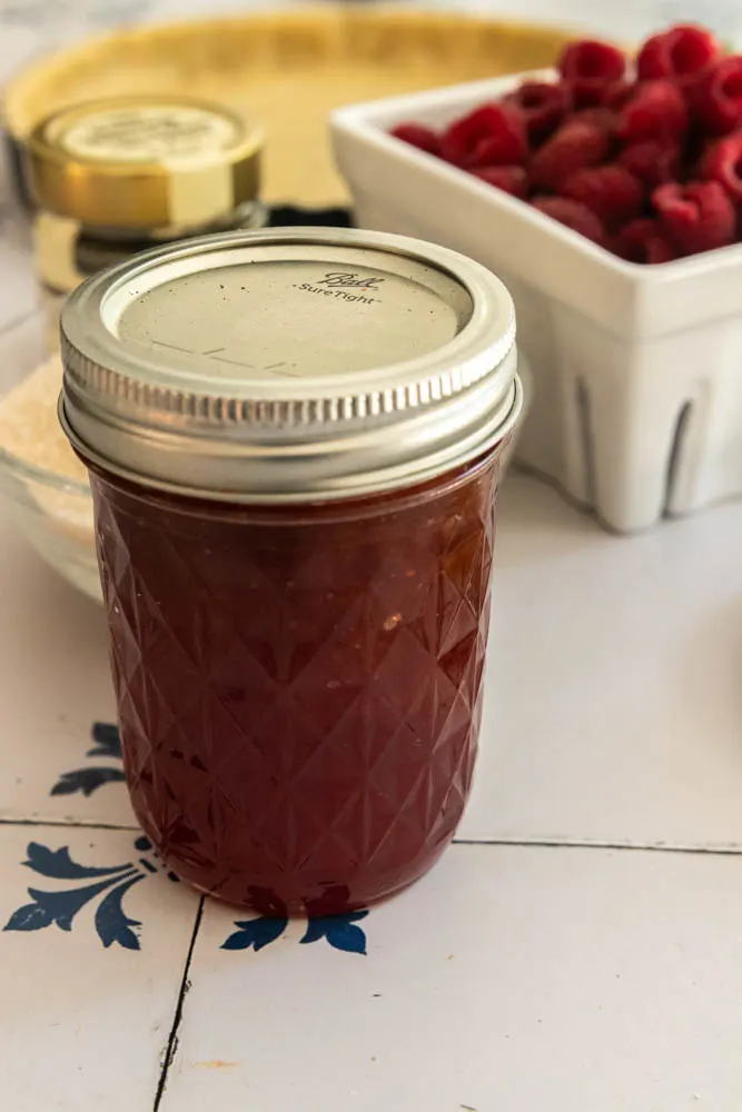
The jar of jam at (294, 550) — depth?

~11.1 inches

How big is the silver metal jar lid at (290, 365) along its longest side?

~2.8 inches

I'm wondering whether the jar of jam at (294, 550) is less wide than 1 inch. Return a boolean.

False

